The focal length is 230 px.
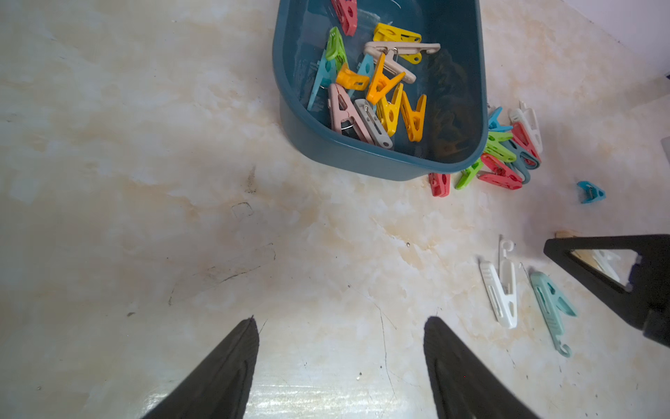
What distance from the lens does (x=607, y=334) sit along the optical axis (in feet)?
0.899

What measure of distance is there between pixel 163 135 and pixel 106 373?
0.137 metres

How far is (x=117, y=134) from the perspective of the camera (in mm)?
155

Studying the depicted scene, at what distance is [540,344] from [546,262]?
0.271 ft

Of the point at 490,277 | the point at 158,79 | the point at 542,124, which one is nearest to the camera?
the point at 158,79

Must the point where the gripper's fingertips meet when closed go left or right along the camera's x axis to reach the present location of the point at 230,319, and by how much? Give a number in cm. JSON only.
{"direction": "left", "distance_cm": 7.0}

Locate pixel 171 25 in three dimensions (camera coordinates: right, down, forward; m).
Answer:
(-0.127, -0.128, 0.180)

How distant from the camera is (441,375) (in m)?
0.081

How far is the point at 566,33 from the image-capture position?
400mm

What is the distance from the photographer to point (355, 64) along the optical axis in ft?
0.747

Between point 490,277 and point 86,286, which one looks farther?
point 490,277

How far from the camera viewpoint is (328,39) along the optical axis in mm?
212

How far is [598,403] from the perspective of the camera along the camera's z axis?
0.248 m

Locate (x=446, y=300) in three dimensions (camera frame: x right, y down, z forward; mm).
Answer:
(100, 83, 212)

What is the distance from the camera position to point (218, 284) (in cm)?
15.7

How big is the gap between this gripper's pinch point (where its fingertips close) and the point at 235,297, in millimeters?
94

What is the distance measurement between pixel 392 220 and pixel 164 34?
22.8cm

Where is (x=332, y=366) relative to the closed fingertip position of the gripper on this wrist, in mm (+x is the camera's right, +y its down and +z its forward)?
(-3, 61, 75)

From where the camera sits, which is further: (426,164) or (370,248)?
(370,248)

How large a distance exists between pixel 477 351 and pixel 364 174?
0.182 meters

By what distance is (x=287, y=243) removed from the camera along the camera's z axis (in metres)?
0.177

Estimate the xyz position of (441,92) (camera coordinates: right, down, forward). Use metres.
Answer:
(0.102, -0.100, 0.226)

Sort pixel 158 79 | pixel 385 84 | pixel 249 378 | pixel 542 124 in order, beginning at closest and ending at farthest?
pixel 249 378 < pixel 158 79 < pixel 385 84 < pixel 542 124

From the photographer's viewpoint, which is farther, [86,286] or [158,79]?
[158,79]

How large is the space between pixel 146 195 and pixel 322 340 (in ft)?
0.500

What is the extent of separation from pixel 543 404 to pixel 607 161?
0.344m

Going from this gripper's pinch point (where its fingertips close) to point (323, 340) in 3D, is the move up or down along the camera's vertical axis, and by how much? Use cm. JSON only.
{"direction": "down", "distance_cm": 4.4}
